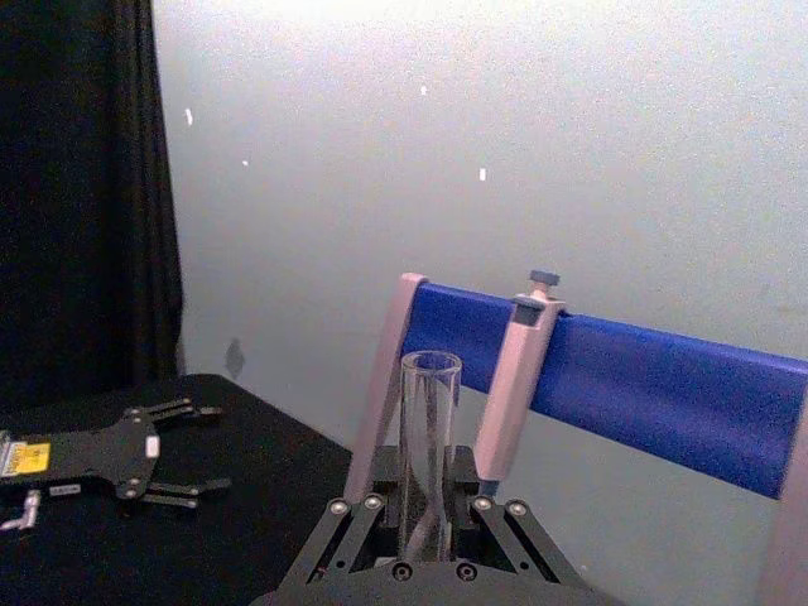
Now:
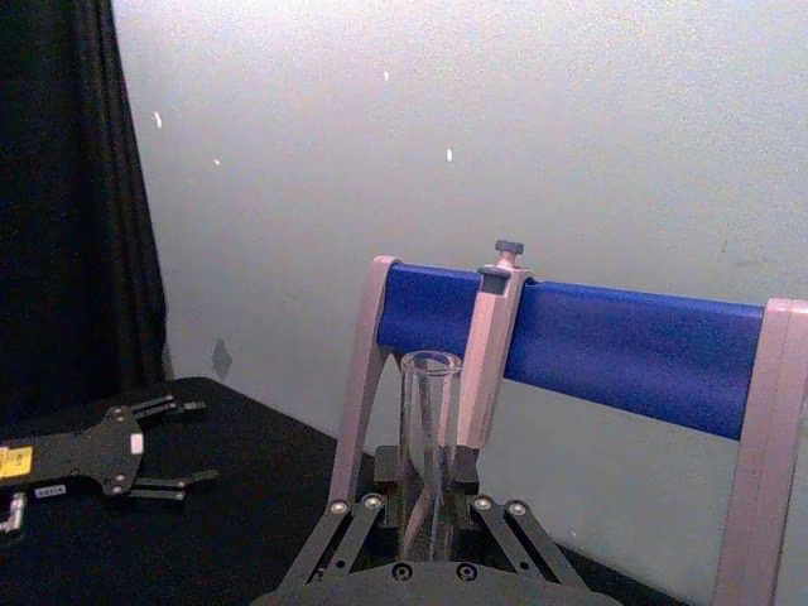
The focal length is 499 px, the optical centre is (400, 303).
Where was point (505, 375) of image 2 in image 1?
[533, 406]
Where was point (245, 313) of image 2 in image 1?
[263, 316]
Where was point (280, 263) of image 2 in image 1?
[302, 269]
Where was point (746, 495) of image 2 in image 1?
[786, 559]
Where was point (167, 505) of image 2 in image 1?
[179, 512]
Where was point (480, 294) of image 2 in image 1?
[512, 324]
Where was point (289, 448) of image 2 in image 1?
[300, 456]
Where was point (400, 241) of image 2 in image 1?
[429, 257]
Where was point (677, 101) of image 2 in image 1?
[724, 137]
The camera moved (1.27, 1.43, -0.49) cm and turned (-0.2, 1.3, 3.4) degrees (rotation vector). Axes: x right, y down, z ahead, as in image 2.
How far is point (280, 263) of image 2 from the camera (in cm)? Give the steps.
In image 1: (302, 269)
Lens distortion: small
With the camera's turn undone = (302, 269) rotated by (0.2, -1.3, -3.4) degrees = (288, 273)
Disparity in y = 273 - 263 = 10 px
Pixels from centre = 273 - 303 = -30 px
Depth = (focal length * move down - pixels from centre * move ahead) / disparity = (499 * 1.43 - (-30) * (-0.49)) / 10 = (713.57 - 14.7) / 10 = 698.87 / 10 = 69.9 cm
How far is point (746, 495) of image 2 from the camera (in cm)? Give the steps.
In image 1: (786, 559)
Lens distortion: small
With the camera's turn undone = (786, 559) rotated by (0.2, -1.3, -3.4) degrees = (782, 530)
Disparity in x = 782 - 746 = 36 px
Pixels from centre = 782 - 400 = 382 px
Depth = (focal length * move right - pixels from centre * move ahead) / disparity = (499 * 1.27 - 382 * (-0.49)) / 36 = (633.73 - (-187.18)) / 36 = 820.91 / 36 = 22.8 cm
